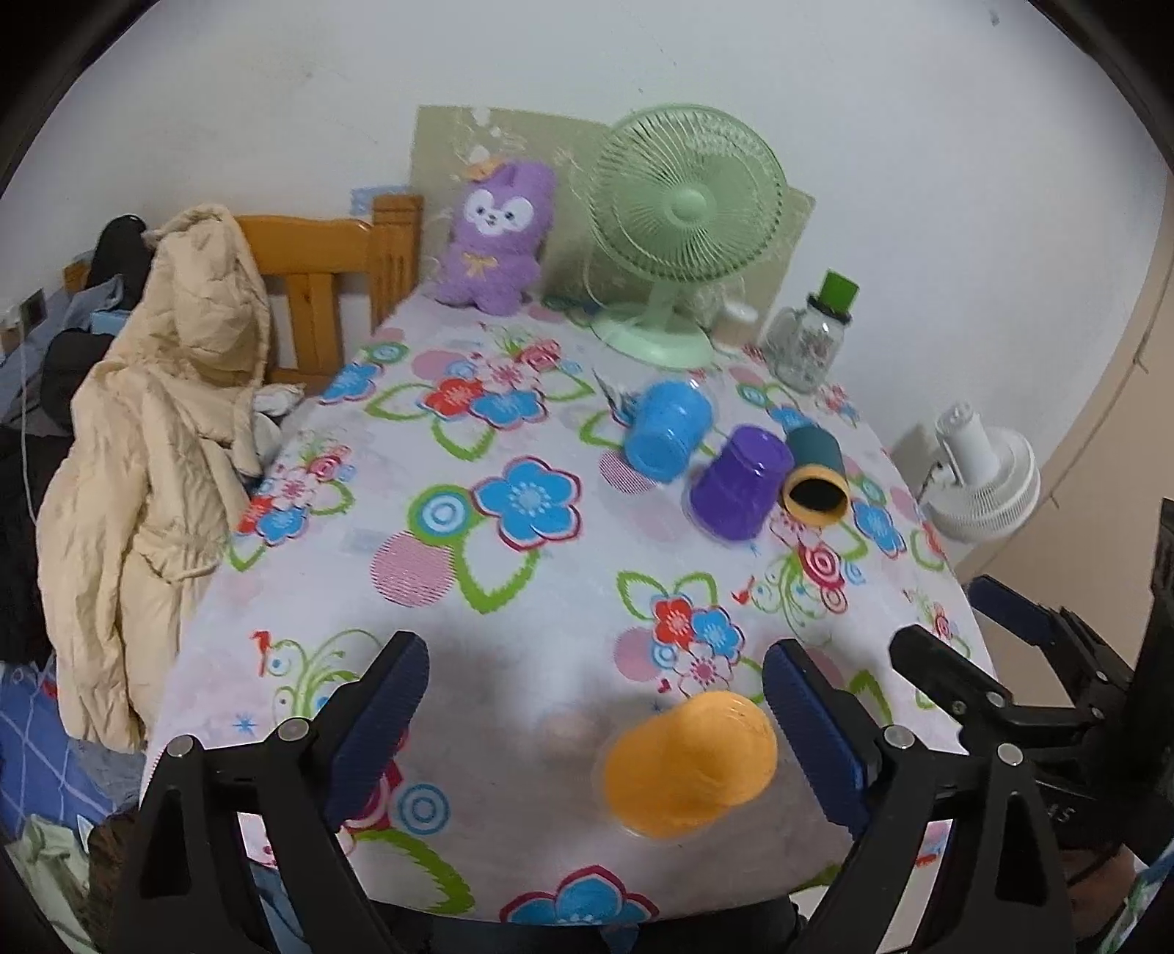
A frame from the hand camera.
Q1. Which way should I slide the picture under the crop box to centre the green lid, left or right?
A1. left

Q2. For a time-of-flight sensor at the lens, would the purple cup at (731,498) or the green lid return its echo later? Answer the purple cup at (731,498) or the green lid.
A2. the green lid

